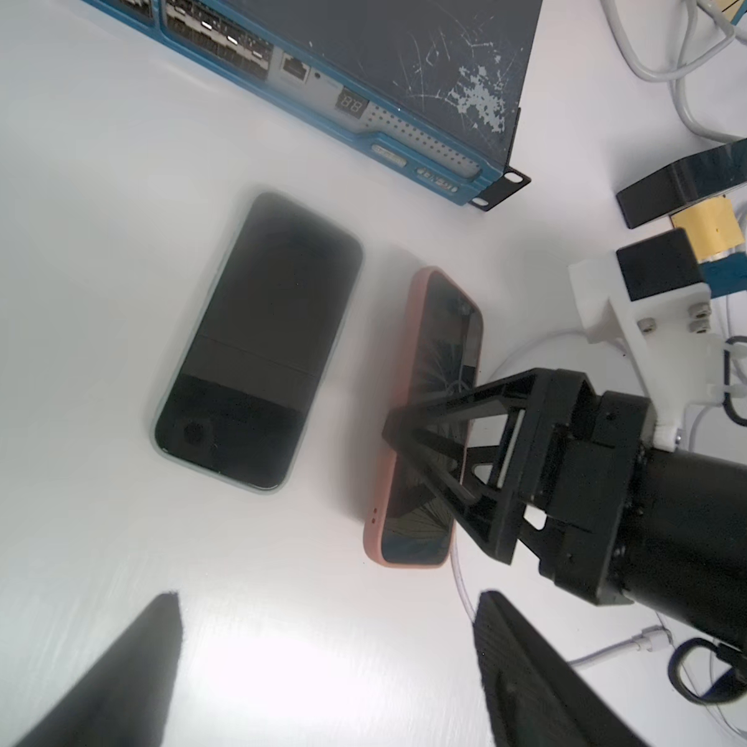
quick check: the black phone @ (242, 393) left or right of the tool tip
left
How far in the gripper's pointing direction does the black phone @ (242, 393) lie beyond the fingertips (millimetres)? Roughly is fine. Write numbers in words.
one hundred twenty-six millimetres
